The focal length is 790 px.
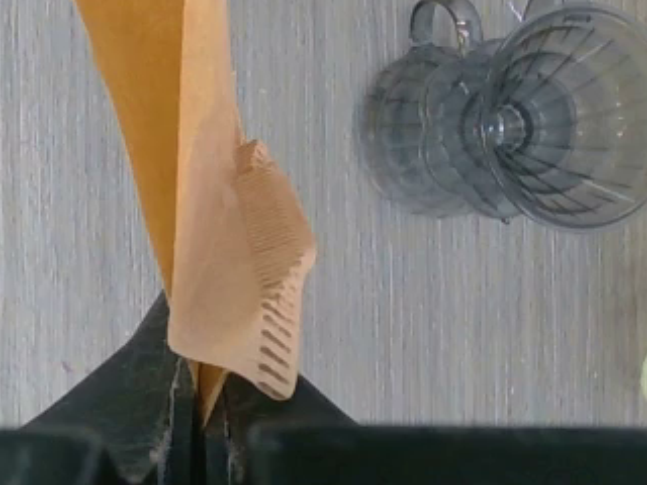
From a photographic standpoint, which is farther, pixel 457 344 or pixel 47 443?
pixel 457 344

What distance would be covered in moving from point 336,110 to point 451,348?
7.07 inches

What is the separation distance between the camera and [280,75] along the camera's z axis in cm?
50.5

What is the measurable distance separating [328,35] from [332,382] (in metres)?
0.23

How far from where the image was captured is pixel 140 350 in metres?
0.10

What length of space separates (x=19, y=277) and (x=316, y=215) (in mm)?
192

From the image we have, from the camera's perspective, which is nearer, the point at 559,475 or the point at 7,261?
the point at 559,475

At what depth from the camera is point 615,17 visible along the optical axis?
14.88 inches

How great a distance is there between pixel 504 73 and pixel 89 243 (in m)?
0.26

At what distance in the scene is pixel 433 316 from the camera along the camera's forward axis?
550 mm

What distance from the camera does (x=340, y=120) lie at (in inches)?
20.46

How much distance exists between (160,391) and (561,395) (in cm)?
53.4

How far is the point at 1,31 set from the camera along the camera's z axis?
45.2 centimetres

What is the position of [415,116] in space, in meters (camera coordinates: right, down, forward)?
(0.051, -0.073, 0.460)

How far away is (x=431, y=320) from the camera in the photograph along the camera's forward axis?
550mm

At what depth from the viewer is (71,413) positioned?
0.08 m

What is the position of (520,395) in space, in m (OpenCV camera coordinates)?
(0.133, 0.104, 0.574)

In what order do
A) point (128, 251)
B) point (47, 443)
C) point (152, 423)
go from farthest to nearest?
point (128, 251) > point (152, 423) > point (47, 443)

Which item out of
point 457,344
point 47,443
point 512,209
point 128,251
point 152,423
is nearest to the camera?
point 47,443

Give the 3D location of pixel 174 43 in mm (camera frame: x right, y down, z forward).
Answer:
(-15, -20, 78)

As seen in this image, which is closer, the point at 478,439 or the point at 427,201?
the point at 478,439

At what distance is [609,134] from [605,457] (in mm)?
403

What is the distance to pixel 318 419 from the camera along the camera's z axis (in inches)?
3.32
